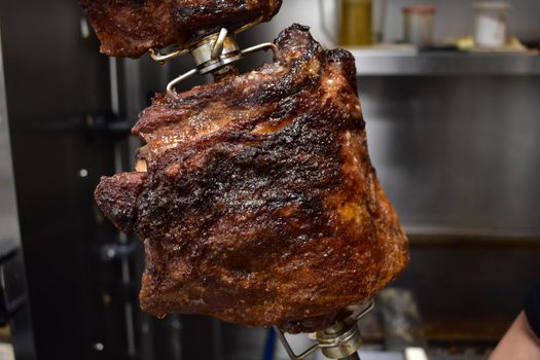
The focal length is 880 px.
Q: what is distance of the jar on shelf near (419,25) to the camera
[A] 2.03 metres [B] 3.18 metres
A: A
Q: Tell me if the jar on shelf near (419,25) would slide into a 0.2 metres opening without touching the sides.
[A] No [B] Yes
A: B
